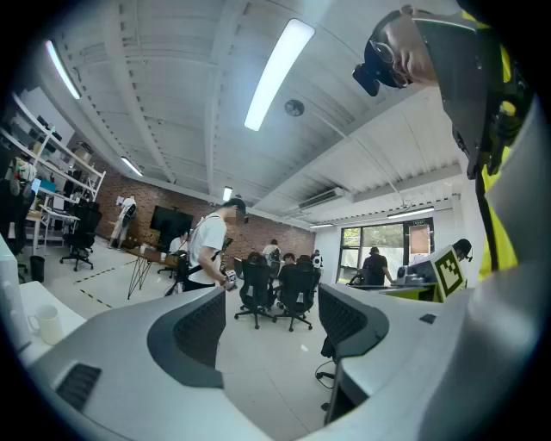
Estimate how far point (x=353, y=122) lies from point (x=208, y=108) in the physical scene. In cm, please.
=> 178.0 centimeters
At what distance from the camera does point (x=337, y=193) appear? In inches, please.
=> 107.5 inches
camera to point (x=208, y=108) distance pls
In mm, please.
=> 1210 millimeters
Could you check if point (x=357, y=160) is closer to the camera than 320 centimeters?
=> Yes
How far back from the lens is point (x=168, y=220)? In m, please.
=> 3.224 meters
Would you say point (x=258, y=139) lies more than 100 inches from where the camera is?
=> No
